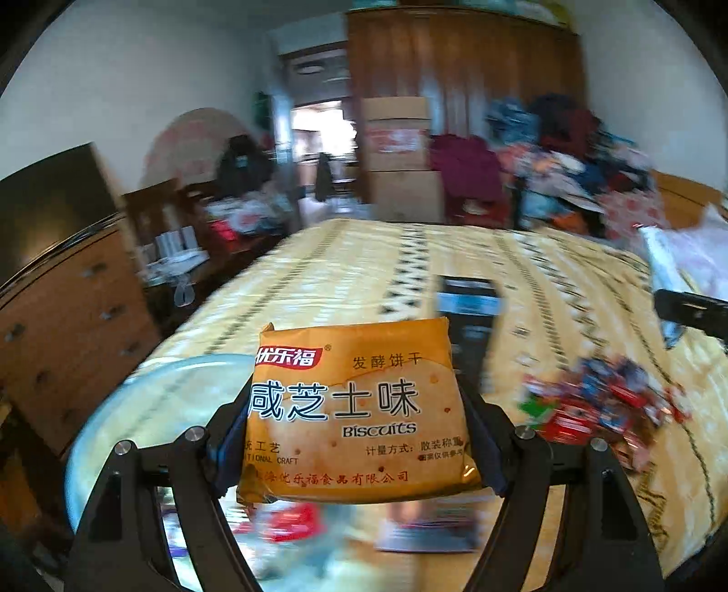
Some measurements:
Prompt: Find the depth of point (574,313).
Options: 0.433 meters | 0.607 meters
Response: 0.607 meters

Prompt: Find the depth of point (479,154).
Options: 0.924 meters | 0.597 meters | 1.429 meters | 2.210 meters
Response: 1.429 meters

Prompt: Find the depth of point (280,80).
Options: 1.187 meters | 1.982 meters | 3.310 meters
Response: 1.982 meters

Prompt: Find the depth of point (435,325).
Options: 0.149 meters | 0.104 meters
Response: 0.104 meters

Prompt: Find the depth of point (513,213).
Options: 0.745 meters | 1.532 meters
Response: 1.532 meters

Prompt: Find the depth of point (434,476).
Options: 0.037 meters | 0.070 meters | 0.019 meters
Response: 0.070 meters

